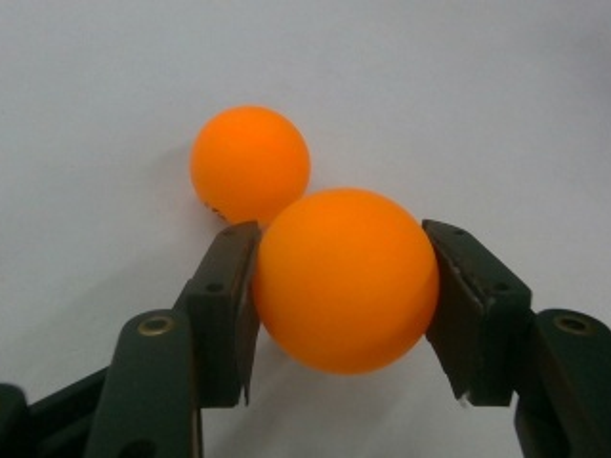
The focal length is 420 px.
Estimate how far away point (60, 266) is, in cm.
13.3
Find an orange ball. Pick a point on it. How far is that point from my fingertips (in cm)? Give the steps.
Where the fingertips would meet: at (335, 256), depth ~ 11.4 cm
Orange ball: at (346, 281), depth ~ 6.9 cm
Forward = object depth - fingertip depth = 6.9 - 11.4 = -4.5 cm
Right of the fingertips ~ -0.2 cm
Down from the fingertips ~ 0.1 cm
Straight-line distance = sqrt(forward**2 + right**2 + down**2) = sqrt((-4.5)**2 + (-0.2)**2 + 0.1**2) = 4.5 cm
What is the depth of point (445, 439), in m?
0.126
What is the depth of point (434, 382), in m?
0.135
